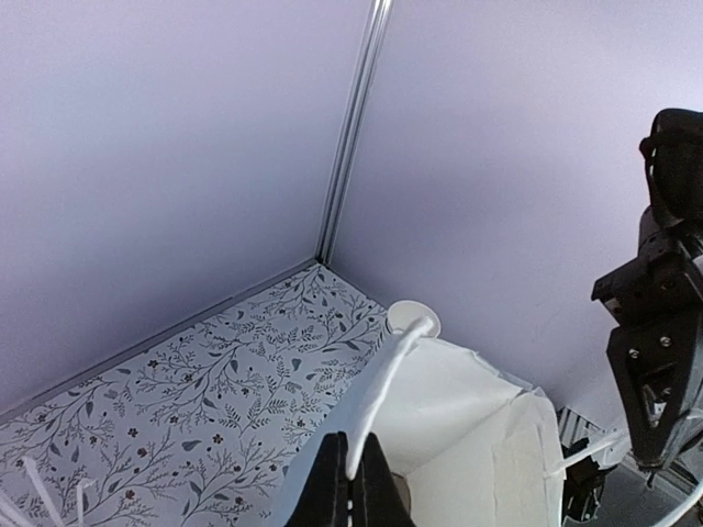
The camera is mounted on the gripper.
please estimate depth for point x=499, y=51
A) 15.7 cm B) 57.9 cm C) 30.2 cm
B) 57.9 cm
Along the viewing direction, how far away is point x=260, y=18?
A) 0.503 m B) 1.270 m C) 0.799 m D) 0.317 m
A) 0.503 m
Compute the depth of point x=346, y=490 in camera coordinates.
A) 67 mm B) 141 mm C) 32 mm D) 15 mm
A) 67 mm
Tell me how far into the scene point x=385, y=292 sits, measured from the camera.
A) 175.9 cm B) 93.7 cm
B) 93.7 cm
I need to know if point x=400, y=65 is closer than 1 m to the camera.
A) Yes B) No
A) Yes
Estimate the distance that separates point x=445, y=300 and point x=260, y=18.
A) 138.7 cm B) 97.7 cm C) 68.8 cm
C) 68.8 cm
